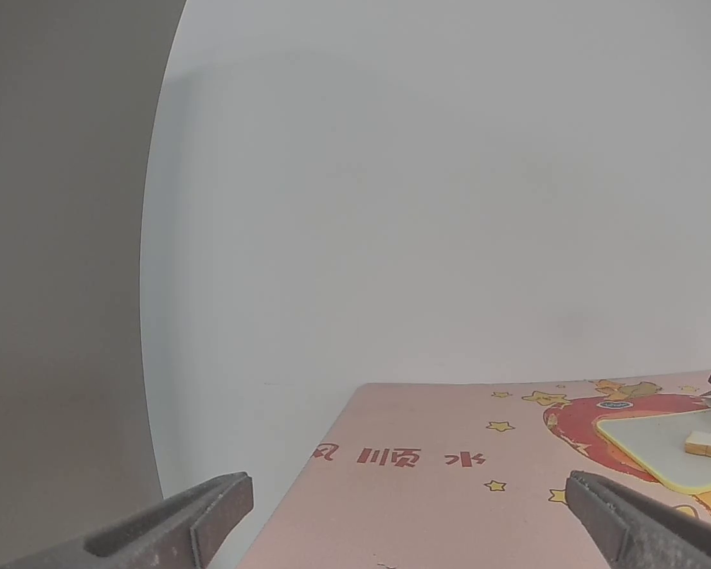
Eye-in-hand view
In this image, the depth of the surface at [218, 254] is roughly 75.1cm.
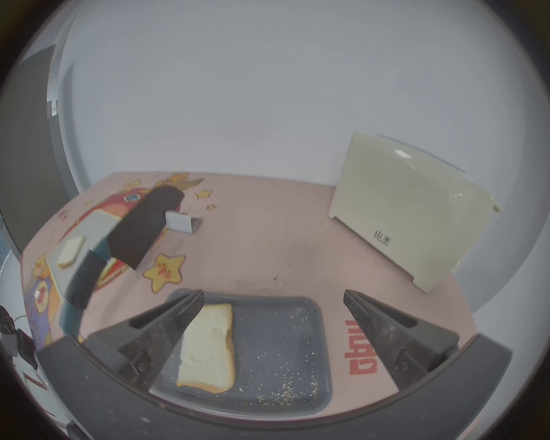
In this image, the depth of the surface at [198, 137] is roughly 38.1cm.
